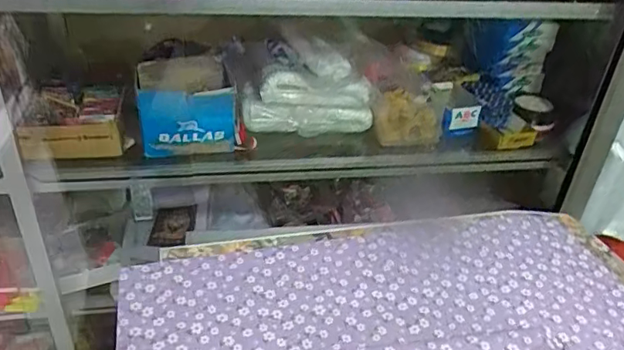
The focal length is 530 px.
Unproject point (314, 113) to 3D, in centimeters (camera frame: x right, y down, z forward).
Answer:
(0.4, -8.5, 72.8)

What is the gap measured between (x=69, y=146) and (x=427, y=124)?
47.6 cm

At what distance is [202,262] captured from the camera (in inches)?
20.37

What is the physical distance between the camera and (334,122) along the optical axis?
2.475 ft

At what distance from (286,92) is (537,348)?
42.7 cm

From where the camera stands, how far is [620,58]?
646mm

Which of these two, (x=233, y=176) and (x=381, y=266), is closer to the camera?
(x=381, y=266)

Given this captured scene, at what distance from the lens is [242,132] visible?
743mm

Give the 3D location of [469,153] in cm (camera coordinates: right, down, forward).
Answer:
(22.9, -3.1, 76.5)

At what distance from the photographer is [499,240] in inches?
22.68

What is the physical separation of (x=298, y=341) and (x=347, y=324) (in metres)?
0.049

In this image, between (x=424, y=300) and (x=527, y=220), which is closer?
(x=424, y=300)

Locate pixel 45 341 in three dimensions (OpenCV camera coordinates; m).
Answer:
(-0.447, 0.279, 0.884)

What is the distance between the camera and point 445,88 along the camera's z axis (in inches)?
32.21

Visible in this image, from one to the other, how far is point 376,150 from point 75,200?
1.656ft

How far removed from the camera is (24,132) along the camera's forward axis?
0.652m

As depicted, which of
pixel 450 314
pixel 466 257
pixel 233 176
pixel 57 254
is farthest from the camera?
pixel 57 254

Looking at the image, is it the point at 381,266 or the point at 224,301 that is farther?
the point at 381,266

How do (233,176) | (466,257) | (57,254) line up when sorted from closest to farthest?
(466,257) < (233,176) < (57,254)

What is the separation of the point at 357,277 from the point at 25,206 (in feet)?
1.410

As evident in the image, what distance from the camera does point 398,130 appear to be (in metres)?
0.742

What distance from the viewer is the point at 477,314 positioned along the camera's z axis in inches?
19.43

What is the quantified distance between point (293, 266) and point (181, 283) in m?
0.110
